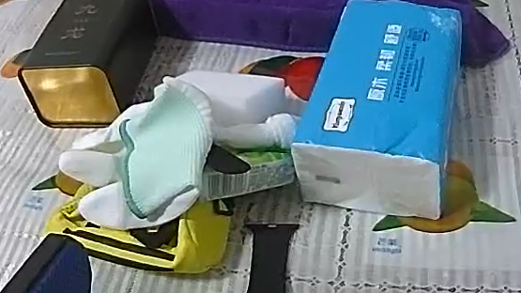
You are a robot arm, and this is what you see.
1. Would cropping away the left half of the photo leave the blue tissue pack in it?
yes
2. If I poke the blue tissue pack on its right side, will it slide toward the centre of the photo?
yes
